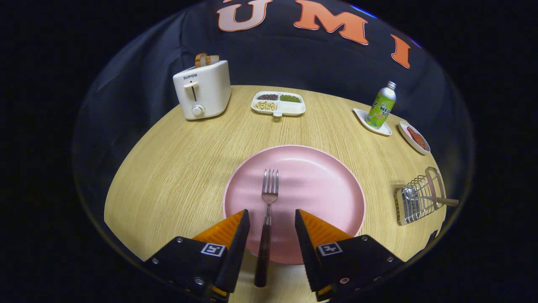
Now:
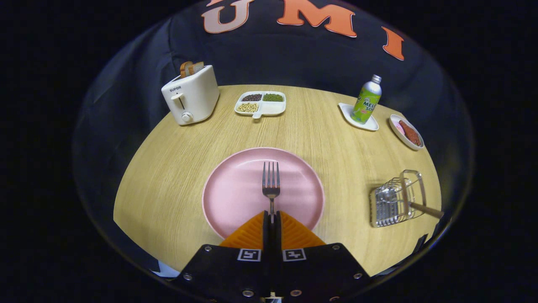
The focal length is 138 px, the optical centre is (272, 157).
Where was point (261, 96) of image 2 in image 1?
[277, 96]
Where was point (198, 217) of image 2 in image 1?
hidden
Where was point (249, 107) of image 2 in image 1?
[267, 105]
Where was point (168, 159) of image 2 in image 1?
[172, 156]
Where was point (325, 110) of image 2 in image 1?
[342, 114]
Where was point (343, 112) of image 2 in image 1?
[358, 116]
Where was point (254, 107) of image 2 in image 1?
[272, 106]
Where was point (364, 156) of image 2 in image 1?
[384, 159]
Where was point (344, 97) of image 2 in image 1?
[355, 103]
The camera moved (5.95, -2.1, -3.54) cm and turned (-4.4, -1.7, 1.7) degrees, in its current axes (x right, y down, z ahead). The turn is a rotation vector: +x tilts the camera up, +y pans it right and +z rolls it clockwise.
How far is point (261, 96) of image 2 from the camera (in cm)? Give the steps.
Same point in image 1: (277, 96)
Lens distortion: too large to triangulate
Depth by eye ≈ 43.2 cm
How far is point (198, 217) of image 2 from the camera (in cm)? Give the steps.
Same point in image 1: hidden, so can't triangulate
Depth by eye ≈ 19.6 cm
